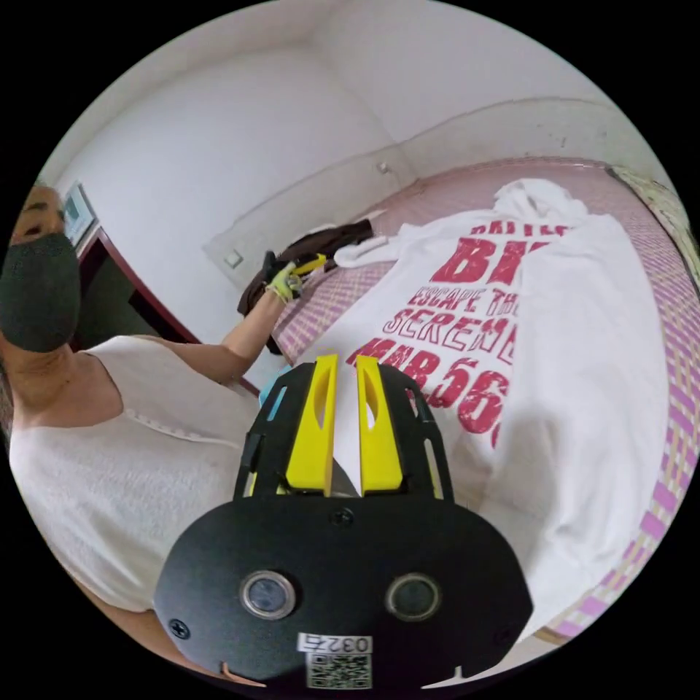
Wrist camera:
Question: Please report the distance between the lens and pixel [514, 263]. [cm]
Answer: 26.1 cm

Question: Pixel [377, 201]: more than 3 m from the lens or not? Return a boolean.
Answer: False

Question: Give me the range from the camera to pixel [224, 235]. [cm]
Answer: 116.1 cm

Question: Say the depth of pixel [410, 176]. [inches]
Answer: 61.3 in

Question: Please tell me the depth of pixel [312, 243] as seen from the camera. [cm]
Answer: 98.8 cm

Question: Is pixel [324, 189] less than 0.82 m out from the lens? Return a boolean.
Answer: False

